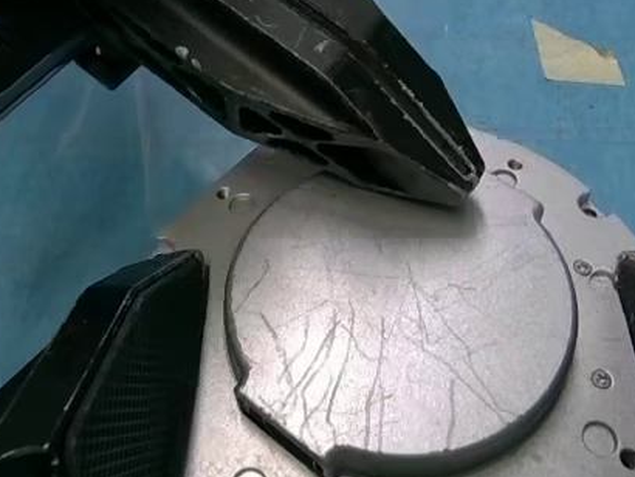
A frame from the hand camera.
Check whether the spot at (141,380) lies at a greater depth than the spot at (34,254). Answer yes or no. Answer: no
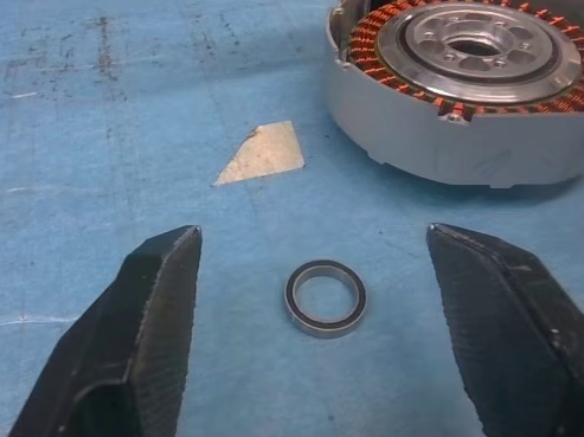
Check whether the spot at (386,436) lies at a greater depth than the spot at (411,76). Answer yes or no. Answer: no
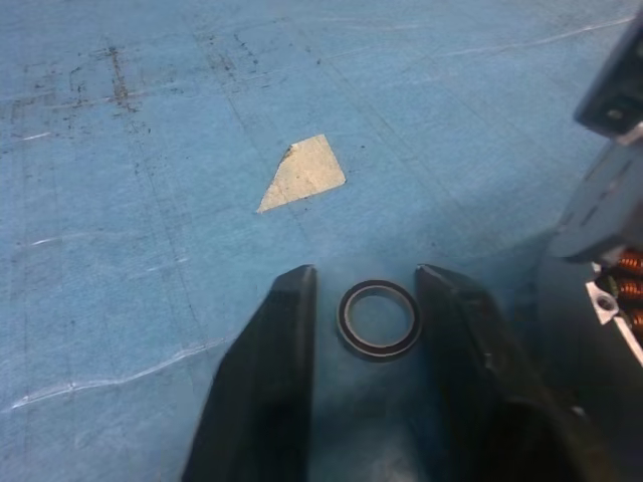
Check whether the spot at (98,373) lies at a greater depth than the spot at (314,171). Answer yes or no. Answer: no
